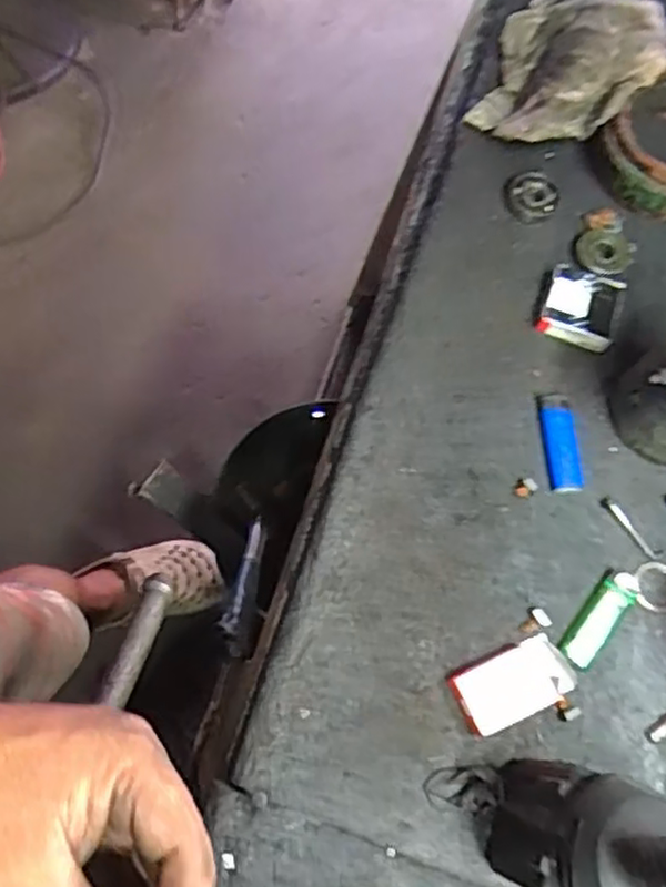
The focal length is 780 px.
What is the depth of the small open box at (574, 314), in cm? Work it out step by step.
Endpoints: (539, 296), (618, 318)
True span ~ 6.9 cm
Span in pixels = sqrt((618 - 539)**2 + (318 - 296)**2) = 82 px
Depth = focal length * true span / span in pixels = 780 * 6.9 / 82 = 65.6 cm
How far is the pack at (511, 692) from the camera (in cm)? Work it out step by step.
Endpoints: (460, 710), (565, 658)
True span ~ 8.3 cm
Span in pixels = sqrt((565 - 460)**2 + (710 - 658)**2) = 117 px
Depth = focal length * true span / span in pixels = 780 * 8.3 / 117 = 55.3 cm
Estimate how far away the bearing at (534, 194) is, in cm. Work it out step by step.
Endpoints: (503, 197), (559, 197)
True span ~ 5.1 cm
Span in pixels = 559 - 503 = 56 px
Depth = focal length * true span / span in pixels = 780 * 5.1 / 56 = 71.0 cm
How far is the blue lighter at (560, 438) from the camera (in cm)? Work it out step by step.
Endpoints: (552, 395), (567, 492)
True span ~ 7.8 cm
Span in pixels = sqrt((567 - 552)**2 + (492 - 395)**2) = 98 px
Depth = focal length * true span / span in pixels = 780 * 7.8 / 98 = 62.1 cm
